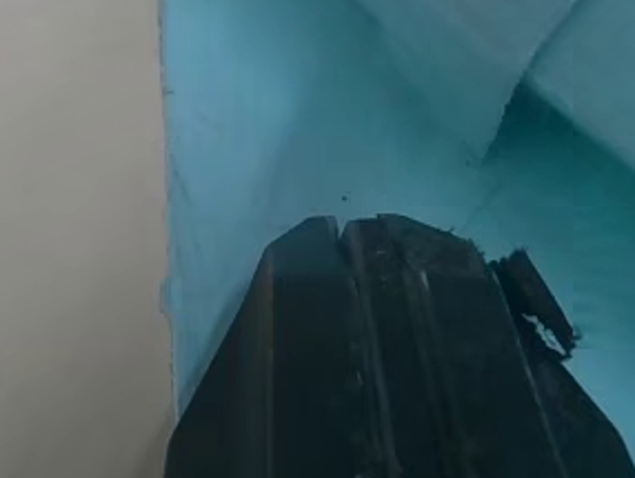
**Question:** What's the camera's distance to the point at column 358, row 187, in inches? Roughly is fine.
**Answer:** 4 in

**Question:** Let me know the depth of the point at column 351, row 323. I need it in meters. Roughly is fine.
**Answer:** 0.07 m

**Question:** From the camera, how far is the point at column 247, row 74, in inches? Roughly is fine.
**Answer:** 4 in

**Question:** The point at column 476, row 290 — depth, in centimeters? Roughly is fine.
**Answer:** 7 cm

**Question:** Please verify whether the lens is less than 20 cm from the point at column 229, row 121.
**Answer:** Yes

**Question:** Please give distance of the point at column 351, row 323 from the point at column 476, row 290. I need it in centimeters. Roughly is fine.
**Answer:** 1 cm

